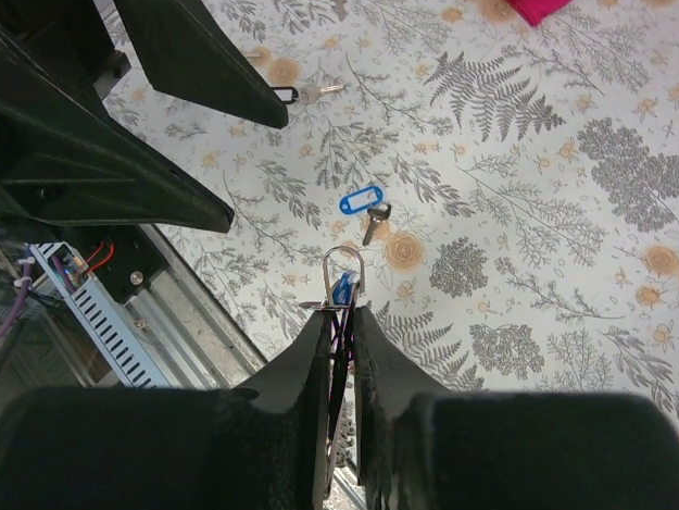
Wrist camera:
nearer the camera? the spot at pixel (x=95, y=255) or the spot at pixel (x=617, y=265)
The spot at pixel (x=617, y=265)
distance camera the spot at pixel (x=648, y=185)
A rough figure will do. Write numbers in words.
Forty-two centimetres
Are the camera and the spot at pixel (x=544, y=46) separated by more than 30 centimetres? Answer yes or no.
Yes
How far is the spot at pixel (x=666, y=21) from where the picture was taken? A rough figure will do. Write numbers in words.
Forty-six centimetres
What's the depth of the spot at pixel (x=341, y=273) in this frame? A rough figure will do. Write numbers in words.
Forty-five centimetres
